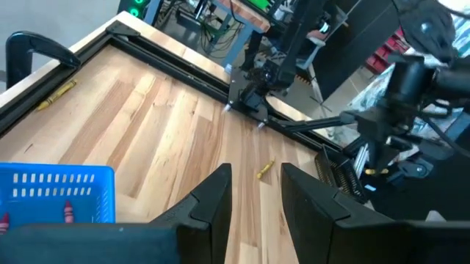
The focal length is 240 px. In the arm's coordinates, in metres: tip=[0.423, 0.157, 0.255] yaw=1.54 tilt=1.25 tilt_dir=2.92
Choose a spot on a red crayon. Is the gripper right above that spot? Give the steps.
Red crayon: at (69, 210)
Spot straight below the gripper: below the image
Offset right in the image ~ -0.103 m
Offset up in the image ~ 0.085 m
Image right, in the arm's axes = (cos(yaw), sin(yaw)) = (cos(1.54), sin(1.54)) = (0.031, 1.000)
Image up, in the arm's axes = (-sin(yaw), cos(yaw)) = (-1.000, 0.031)
Move = offset right * image right + offset up * image up = -0.103 * (0.031, 1.000) + 0.085 * (-1.000, 0.031) = (-0.088, -0.100) m
Goal = tip + move = (0.423, 0.157) + (-0.088, -0.100) = (0.335, 0.057) m
Distance to move = sqrt((-0.088)**2 + (-0.100)**2) = 0.133 m
Lined up (within 0.02 m)? 0.133 >= 0.02, so no
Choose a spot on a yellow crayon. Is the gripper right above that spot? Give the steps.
Yellow crayon: at (64, 89)
Spot straight below the gripper: below the image
Offset right in the image ~ -0.203 m
Offset up in the image ~ 0.274 m
Image right, in the arm's axes = (cos(yaw), sin(yaw)) = (cos(1.54), sin(1.54)) = (0.031, 1.000)
Image up, in the arm's axes = (-sin(yaw), cos(yaw)) = (-1.000, 0.031)
Move = offset right * image right + offset up * image up = -0.203 * (0.031, 1.000) + 0.274 * (-1.000, 0.031) = (-0.280, -0.195) m
Goal = tip + move = (0.423, 0.157) + (-0.280, -0.195) = (0.143, -0.038) m
Distance to move = sqrt((-0.280)**2 + (-0.195)**2) = 0.341 m
Lined up (within 0.02 m)? 0.341 >= 0.02, so no
